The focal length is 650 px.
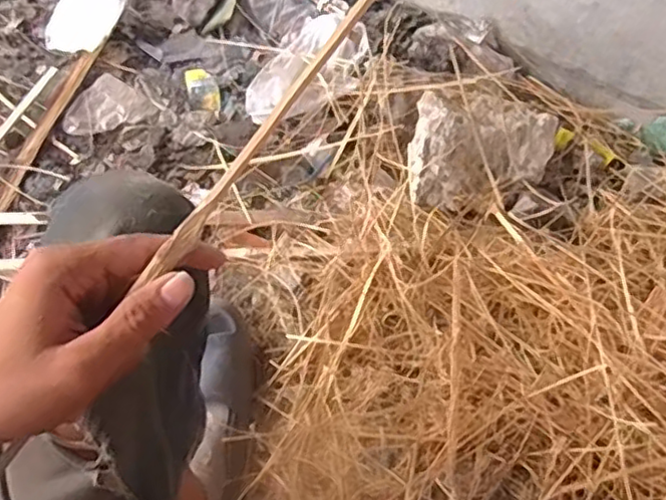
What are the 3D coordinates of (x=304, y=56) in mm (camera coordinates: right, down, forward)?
(-50, -337, 1140)

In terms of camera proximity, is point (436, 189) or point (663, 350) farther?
point (436, 189)

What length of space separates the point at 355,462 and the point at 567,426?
271mm

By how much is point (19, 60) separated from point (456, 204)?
82.5 cm

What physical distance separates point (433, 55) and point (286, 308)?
51.3 centimetres

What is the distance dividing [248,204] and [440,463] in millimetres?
478

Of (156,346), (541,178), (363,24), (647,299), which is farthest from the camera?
(363,24)

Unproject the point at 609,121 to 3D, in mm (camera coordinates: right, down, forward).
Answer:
(475, -220, 1122)

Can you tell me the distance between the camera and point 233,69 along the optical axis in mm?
1193

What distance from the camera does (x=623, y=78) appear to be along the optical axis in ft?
3.468

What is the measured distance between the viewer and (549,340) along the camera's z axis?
34.42 inches

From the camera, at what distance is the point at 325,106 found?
1.109 m

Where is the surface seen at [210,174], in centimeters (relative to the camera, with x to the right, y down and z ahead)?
(-19.8, -12.2, 105.3)

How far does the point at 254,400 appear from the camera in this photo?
2.885 feet

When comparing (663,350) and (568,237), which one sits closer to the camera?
(663,350)

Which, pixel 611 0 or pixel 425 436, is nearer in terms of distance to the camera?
pixel 425 436

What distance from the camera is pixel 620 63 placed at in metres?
1.043

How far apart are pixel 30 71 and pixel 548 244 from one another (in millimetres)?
943

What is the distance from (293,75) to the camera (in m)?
1.125

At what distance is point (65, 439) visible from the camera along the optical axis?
1.428 ft

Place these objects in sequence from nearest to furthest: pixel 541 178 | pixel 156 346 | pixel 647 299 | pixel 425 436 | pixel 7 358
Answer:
pixel 7 358 < pixel 156 346 < pixel 425 436 < pixel 647 299 < pixel 541 178

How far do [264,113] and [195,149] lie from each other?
0.448 ft

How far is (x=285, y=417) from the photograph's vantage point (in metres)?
0.860
